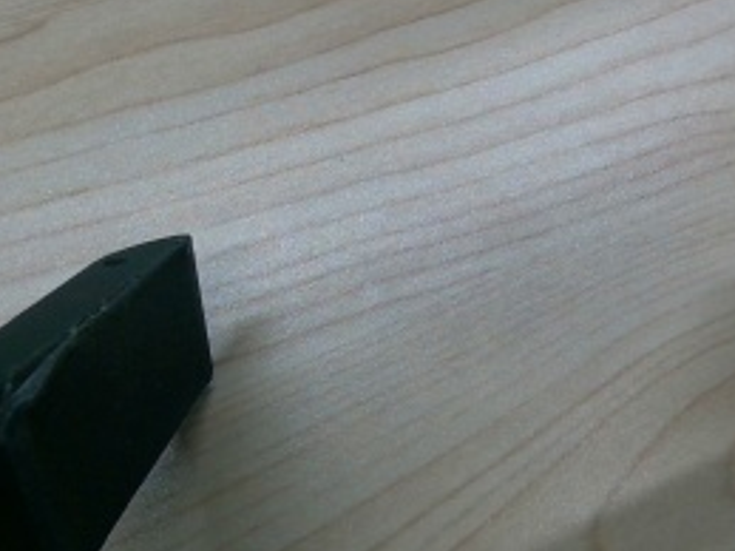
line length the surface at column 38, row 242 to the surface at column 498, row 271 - 0.071m.
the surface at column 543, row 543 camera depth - 0.077m.
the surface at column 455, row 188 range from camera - 0.098m.
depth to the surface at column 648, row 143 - 0.097m.
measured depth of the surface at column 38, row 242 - 0.103m.
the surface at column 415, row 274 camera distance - 0.093m.
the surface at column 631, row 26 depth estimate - 0.106m.
